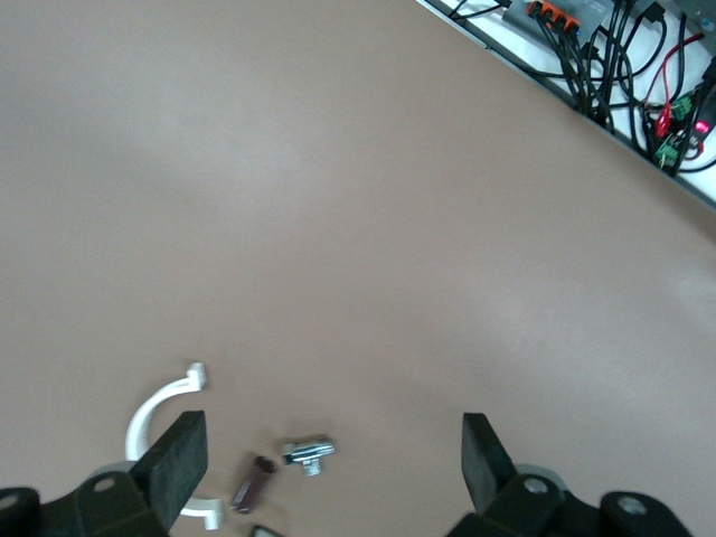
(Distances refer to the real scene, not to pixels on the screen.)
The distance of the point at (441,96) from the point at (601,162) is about 20.4 cm.
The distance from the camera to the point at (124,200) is 49.9 cm.
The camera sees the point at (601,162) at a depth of 50.6 cm.
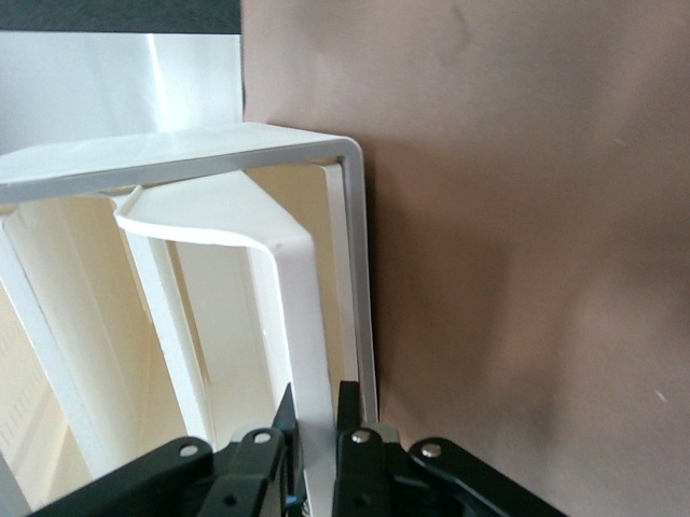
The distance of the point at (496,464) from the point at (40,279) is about 28.4 cm.
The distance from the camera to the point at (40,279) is 24.7 cm.
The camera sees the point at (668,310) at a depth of 13.0 cm.
